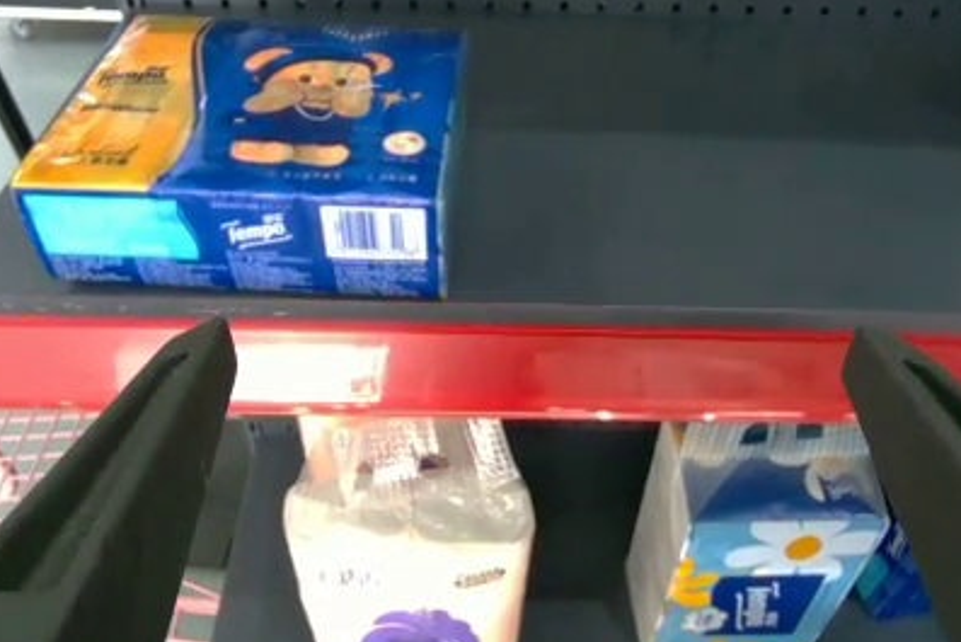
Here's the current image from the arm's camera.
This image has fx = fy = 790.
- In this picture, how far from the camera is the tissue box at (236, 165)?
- Approximately 310 millimetres.
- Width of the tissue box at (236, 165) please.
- I'd put it at 167 millimetres.
